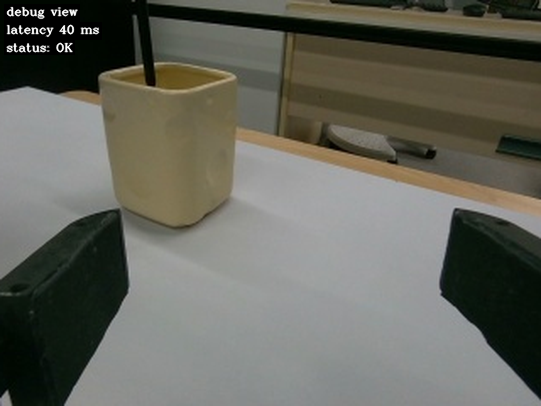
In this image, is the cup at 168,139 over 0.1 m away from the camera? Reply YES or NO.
YES.
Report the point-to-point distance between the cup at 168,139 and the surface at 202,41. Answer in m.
Close to 1.48 m.
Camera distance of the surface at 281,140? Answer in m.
It's roughly 0.52 m from the lens.
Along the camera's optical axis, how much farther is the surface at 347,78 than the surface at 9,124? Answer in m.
The surface at 347,78 is 0.94 m farther back.
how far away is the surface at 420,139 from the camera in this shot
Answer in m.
Approximately 1.39 m.
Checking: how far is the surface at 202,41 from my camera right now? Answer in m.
It's 1.56 m away.
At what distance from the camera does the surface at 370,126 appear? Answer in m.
It's 1.45 m away.
